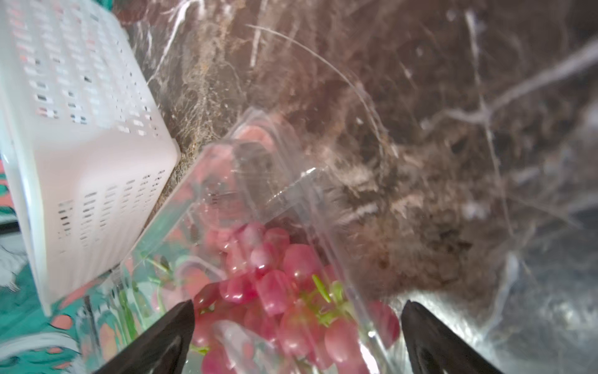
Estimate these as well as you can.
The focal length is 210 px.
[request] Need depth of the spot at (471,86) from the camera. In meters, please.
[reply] Around 0.083 m.
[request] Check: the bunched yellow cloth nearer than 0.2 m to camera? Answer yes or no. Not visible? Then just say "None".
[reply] None
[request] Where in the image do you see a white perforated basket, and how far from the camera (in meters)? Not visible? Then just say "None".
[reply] (81,146), 0.134 m
